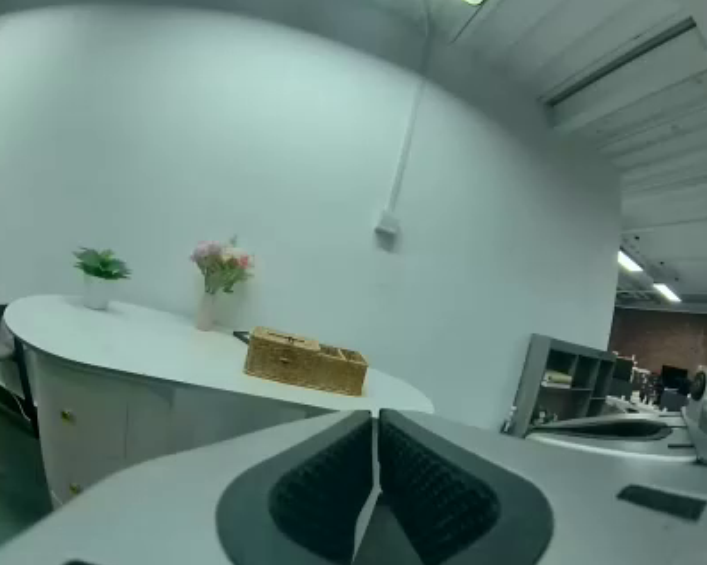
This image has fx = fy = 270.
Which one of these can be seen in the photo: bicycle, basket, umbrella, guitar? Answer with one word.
Basket
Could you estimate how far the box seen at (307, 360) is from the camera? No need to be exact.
673 mm
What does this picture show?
A wide-angle view past a gripper's dark jaws shows a white counter with a potted plant, a vase of flowers and a woven basket against a pale wall, with an office area off to the right.
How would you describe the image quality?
The image is slightly soft, with a greenish tint and strong wide-angle distortion.
